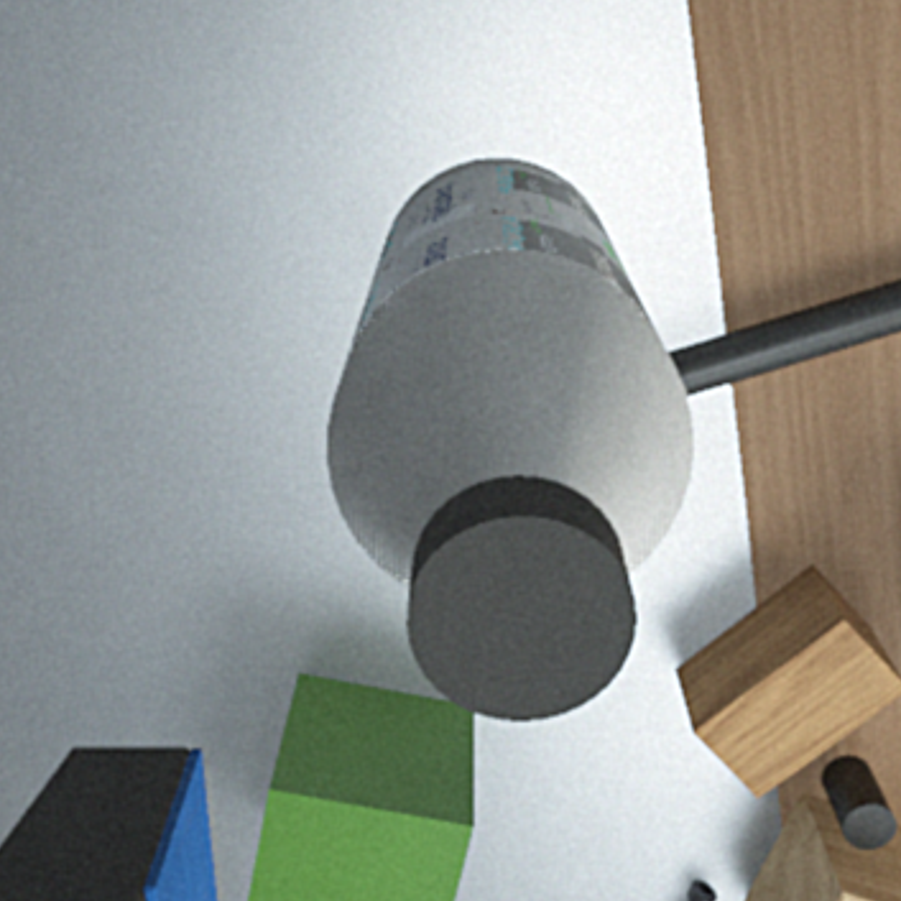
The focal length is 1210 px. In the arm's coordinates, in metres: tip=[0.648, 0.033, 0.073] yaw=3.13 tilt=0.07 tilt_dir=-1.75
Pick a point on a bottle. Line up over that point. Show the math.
Bottle: pixel (506, 417)
Where the gripper would land: (564, 537)
Error right in the picture: about -0.006 m
Error up in the picture: about 0.006 m
Picture right, in the arm's axes = (cos(yaw), sin(yaw)) = (cos(3.13), sin(3.13)) = (-1.000, 0.012)
Picture up, in the arm's axes = (-sin(yaw), cos(yaw)) = (-0.012, -1.000)
Move = error right * picture right + error up * picture up = -0.006 * (-1.000, 0.012) + 0.006 * (-0.012, -1.000) = (0.006, -0.006) m
New position = tip + move = (0.648, 0.033) + (0.006, -0.006) = (0.654, 0.027) m
Length of the move = sqrt(0.006^2 + (-0.006)^2) = 0.008 m
Lined up before moving (within 0.02 m)? 0.008 < 0.02, so yes
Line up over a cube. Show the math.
Cube: pixel (363, 820)
Where the gripper would land: (564, 537)
Error right in the picture: about -0.041 m
Error up in the picture: about -0.147 m
Picture right, in the arm's axes = (cos(yaw), sin(yaw)) = (cos(3.13), sin(3.13)) = (-1.000, 0.012)
Picture up, in the arm's axes = (-sin(yaw), cos(yaw)) = (-0.012, -1.000)
Move = error right * picture right + error up * picture up = -0.041 * (-1.000, 0.012) + (-0.147) * (-0.012, -1.000) = (0.043, 0.147) m
New position = tip + move = (0.648, 0.033) + (0.043, 0.147) = (0.691, 0.180) m
Length of the move = sqrt(0.043^2 + 0.147^2) = 0.153 m
Lined up before moving (within 0.02 m)? 0.153 >= 0.02, so no
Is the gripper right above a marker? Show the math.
Marker: pixel (866, 315)
Where the gripper would land: (564, 537)
Error right in the picture: about 0.093 m
Error up in the picture: about -0.021 m (as if seen from straight overhead; perspective puts the point's pixel above the landing spot)
Picture right, in the arm's axes = (cos(yaw), sin(yaw)) = (cos(3.13), sin(3.13)) = (-1.000, 0.012)
Picture up, in the arm's axes = (-sin(yaw), cos(yaw)) = (-0.012, -1.000)
Move = error right * picture right + error up * picture up = 0.093 * (-1.000, 0.012) + (-0.021) * (-0.012, -1.000) = (-0.093, 0.022) m
New position = tip + move = (0.648, 0.033) + (-0.093, 0.022) = (0.555, 0.055) m
Length of the move = sqrt((-0.093)^2 + 0.022^2) = 0.096 m
Lined up (within 0.02 m)? 0.096 >= 0.02, so no
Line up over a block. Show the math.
Block: pixel (787, 682)
Where the gripper would land: (564, 537)
Error right in the picture: about 0.074 m
Error up in the picture: about -0.121 m
Picture right, in the arm's axes = (cos(yaw), sin(yaw)) = (cos(3.13), sin(3.13)) = (-1.000, 0.012)
Picture up, in the arm's axes = (-sin(yaw), cos(yaw)) = (-0.012, -1.000)
Move = error right * picture right + error up * picture up = 0.074 * (-1.000, 0.012) + (-0.121) * (-0.012, -1.000) = (-0.073, 0.122) m
New position = tip + move = (0.648, 0.033) + (-0.073, 0.122) = (0.575, 0.155) m
Length of the move = sqrt((-0.073)^2 + 0.122^2) = 0.142 m
Lined up before moving (within 0.02 m)? 0.142 >= 0.02, so no
